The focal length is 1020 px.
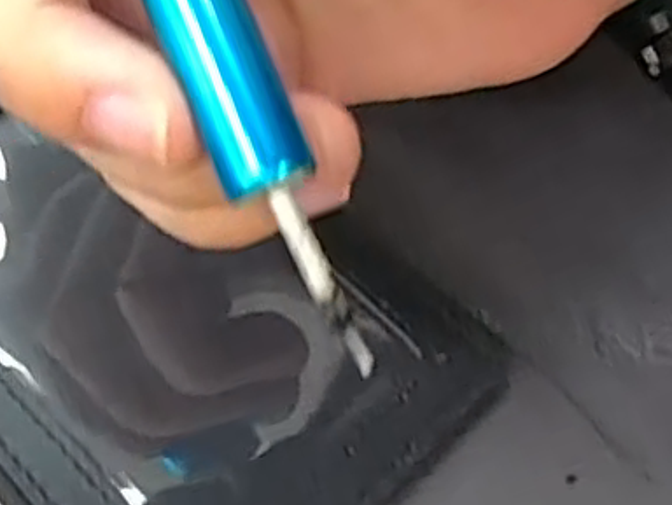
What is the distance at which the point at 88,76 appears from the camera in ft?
0.35

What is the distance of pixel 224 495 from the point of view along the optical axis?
14.5 cm

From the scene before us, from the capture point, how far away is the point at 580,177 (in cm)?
18.5

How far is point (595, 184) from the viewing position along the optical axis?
18.5 centimetres

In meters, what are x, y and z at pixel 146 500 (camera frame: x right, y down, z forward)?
(-0.027, 0.036, 0.142)

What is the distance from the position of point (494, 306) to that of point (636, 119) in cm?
4.6

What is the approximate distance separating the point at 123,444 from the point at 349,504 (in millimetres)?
34

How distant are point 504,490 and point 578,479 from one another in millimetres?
11

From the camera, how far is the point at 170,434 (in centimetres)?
14.7

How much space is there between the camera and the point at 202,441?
147mm

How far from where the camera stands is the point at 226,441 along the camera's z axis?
14.7 centimetres

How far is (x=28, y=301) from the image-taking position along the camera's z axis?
6.05 inches

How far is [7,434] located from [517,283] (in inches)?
3.41

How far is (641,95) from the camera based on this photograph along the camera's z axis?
193 mm

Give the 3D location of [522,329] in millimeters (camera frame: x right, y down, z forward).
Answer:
(30, 13, 171)

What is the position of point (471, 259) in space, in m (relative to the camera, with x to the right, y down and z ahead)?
(0.022, 0.001, 0.176)
